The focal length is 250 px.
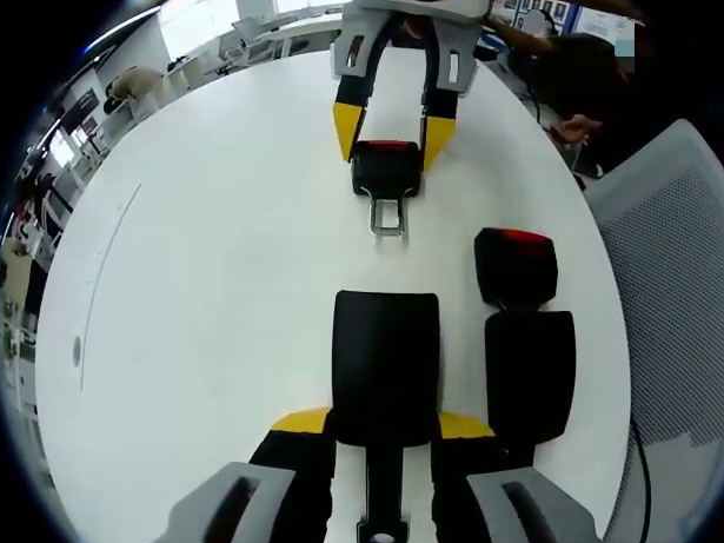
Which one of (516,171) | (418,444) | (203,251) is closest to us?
(418,444)

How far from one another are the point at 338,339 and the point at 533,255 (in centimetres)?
12.2

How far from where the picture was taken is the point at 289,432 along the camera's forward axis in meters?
0.07

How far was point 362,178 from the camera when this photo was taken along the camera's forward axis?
0.17 metres

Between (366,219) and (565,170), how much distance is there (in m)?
0.24

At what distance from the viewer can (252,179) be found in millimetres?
196

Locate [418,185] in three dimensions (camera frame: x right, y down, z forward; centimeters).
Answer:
(4.0, -6.3, 17.2)

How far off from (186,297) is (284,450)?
14.5 cm

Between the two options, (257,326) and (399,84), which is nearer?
(257,326)

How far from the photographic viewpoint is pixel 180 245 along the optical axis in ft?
0.57

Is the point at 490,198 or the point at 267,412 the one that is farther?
the point at 490,198

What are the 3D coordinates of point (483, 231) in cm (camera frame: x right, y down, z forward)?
(7.7, -2.7, 14.4)

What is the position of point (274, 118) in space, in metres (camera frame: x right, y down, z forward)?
(-0.104, -0.181, 0.241)

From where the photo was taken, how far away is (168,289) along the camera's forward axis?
158 millimetres

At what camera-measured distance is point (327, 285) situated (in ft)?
0.49

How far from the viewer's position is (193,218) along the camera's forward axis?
0.18 m

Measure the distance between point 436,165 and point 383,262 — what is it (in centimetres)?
10.4

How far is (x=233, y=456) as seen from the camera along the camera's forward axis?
0.11 m

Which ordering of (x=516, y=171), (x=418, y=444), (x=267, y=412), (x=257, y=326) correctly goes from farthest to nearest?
(x=516, y=171), (x=257, y=326), (x=267, y=412), (x=418, y=444)

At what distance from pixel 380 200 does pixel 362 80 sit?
0.10 metres

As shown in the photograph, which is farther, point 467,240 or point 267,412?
point 467,240

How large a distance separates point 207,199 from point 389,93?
24.0cm

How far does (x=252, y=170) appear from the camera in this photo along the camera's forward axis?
0.20m
